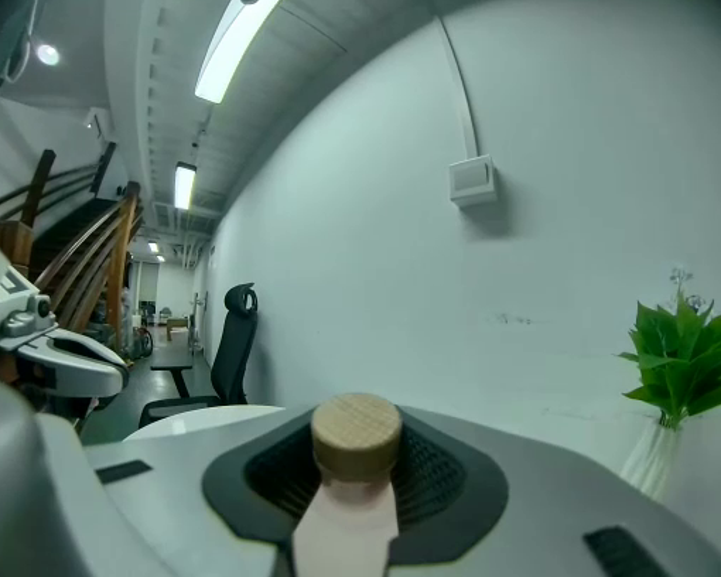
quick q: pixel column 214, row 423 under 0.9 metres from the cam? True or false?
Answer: True.
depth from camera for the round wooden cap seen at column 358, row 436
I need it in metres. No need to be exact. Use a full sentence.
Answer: The round wooden cap seen at column 358, row 436 lies at roughly 0.07 metres from the camera.
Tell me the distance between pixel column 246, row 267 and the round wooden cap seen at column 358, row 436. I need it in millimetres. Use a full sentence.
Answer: The distance of pixel column 246, row 267 from the round wooden cap seen at column 358, row 436 is about 1686 millimetres.
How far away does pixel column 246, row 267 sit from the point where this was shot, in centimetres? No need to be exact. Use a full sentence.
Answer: The camera sees pixel column 246, row 267 at a depth of 151 centimetres.
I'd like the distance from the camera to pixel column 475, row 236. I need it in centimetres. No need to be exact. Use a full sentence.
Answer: From the lens, pixel column 475, row 236 is about 39 centimetres away.
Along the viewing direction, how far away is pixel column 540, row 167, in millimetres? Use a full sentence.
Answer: The estimated depth of pixel column 540, row 167 from the camera is 302 millimetres.
